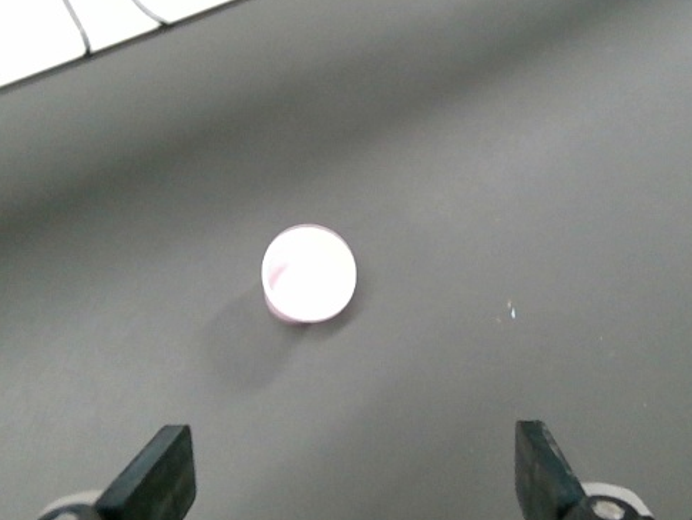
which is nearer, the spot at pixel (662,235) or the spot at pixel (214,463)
The spot at pixel (214,463)

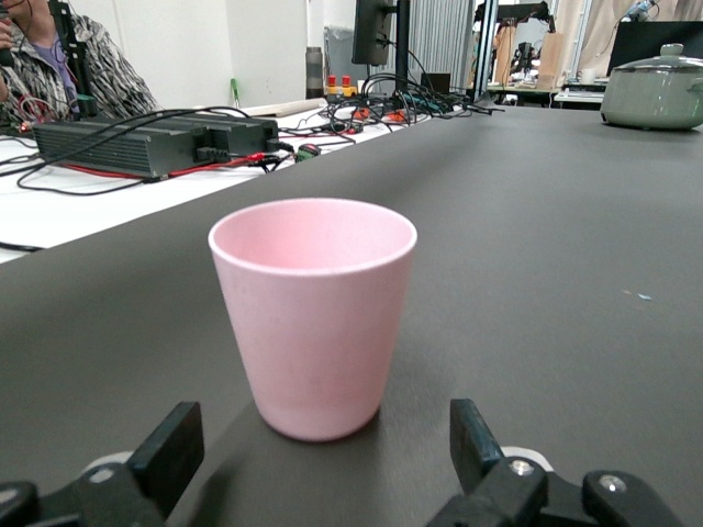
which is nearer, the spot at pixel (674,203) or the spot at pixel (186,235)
The spot at pixel (186,235)

